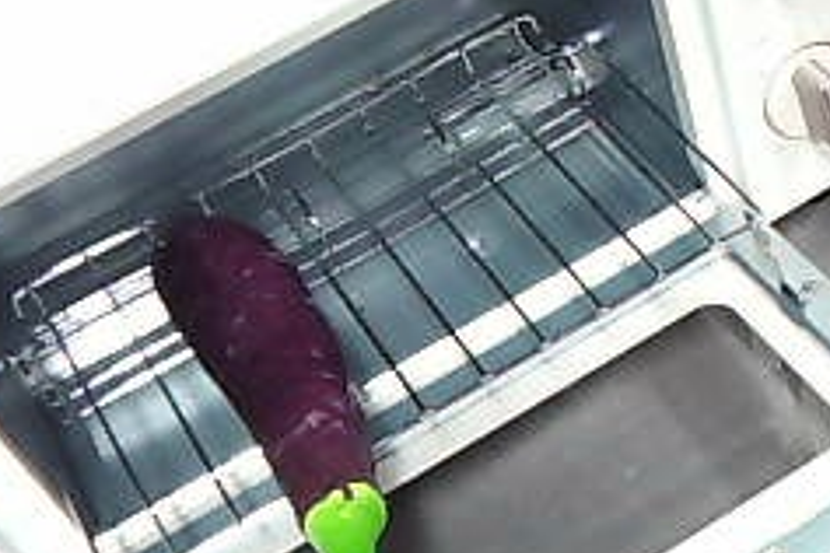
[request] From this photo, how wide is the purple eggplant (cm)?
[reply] 3.6 cm.
